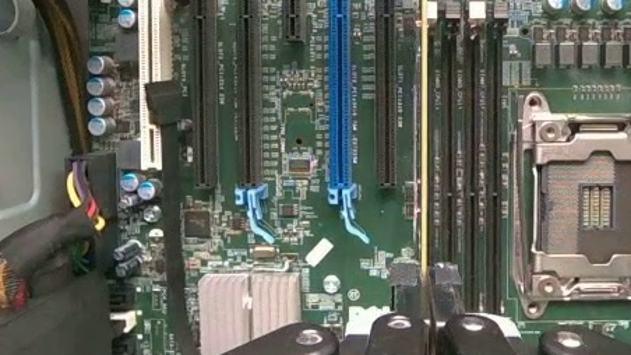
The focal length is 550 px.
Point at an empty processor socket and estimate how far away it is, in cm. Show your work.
Location: (600, 199)
Endpoints: (596, 115), (596, 299)
Apparent size = 299 - 115 = 184 px
True size ≈ 8.3 cm
Distance = focal length * true size / apparent size = 550 * 8.3 / 184 = 24.8 cm
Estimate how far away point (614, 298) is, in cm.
24.7
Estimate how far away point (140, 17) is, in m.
0.233
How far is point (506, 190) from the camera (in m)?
0.249
